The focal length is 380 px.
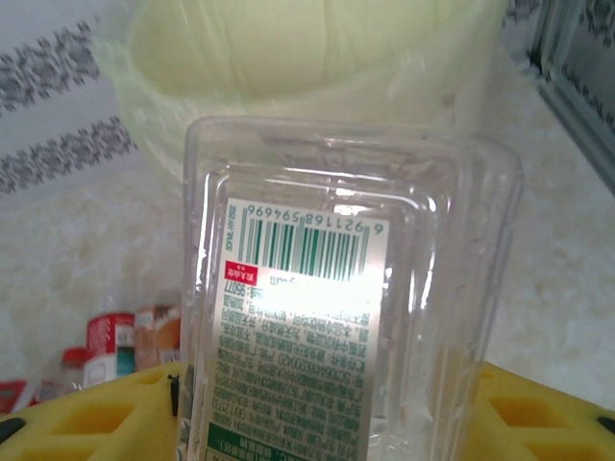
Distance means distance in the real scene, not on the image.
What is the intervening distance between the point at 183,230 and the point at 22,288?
292mm

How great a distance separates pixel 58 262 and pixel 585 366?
2.366 feet

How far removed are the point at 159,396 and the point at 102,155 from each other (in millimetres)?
683

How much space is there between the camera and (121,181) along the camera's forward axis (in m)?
0.672

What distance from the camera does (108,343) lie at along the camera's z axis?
1.416 feet

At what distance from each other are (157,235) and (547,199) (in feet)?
1.744

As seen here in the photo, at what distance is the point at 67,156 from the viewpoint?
64.0 centimetres

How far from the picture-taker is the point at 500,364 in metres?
0.364

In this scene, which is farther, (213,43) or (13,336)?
(13,336)

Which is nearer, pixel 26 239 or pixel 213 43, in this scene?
pixel 213 43

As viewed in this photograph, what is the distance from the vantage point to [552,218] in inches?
16.59

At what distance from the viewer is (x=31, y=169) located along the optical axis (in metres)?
0.652

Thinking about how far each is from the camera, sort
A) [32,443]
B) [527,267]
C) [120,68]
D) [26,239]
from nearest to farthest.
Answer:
[32,443]
[120,68]
[527,267]
[26,239]

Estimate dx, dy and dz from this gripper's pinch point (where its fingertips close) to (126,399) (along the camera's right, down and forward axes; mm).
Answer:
(-35, -4, -23)

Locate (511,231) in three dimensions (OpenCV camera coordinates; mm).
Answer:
(232, -3, 427)

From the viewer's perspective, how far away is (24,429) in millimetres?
60

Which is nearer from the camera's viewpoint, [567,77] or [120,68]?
[120,68]

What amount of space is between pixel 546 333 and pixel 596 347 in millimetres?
41

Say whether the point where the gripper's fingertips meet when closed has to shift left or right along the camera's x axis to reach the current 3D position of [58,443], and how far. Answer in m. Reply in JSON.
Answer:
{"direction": "left", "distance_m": 0.039}

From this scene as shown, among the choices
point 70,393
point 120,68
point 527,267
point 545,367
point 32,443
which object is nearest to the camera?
point 32,443

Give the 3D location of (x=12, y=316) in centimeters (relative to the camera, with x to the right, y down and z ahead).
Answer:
(-46.0, 12.8, 58.2)

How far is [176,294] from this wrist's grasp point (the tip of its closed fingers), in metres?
0.459

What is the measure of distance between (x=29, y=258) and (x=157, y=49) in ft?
1.738

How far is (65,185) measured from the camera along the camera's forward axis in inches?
27.31

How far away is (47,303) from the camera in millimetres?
574

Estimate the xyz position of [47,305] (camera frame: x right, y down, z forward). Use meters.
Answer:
(-0.397, 0.109, 0.571)

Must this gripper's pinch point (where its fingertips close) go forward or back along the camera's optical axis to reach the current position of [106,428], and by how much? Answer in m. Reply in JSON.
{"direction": "back", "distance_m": 0.022}
